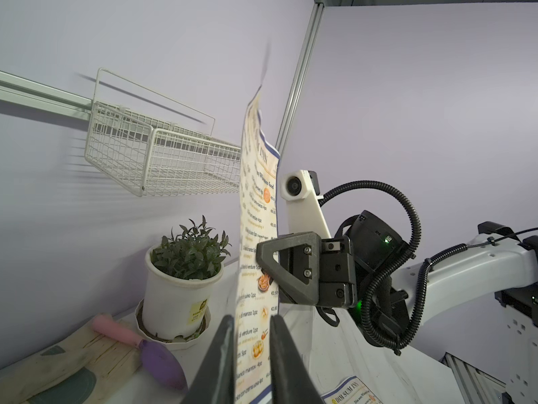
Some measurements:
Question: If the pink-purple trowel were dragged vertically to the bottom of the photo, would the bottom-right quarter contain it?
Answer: no

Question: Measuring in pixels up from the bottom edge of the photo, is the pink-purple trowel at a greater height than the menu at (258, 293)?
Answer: no

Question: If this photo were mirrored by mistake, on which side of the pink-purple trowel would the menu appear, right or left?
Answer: left

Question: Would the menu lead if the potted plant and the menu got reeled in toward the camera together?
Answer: yes

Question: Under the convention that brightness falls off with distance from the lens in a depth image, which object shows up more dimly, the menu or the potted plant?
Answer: the potted plant

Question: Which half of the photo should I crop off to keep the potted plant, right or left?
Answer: right

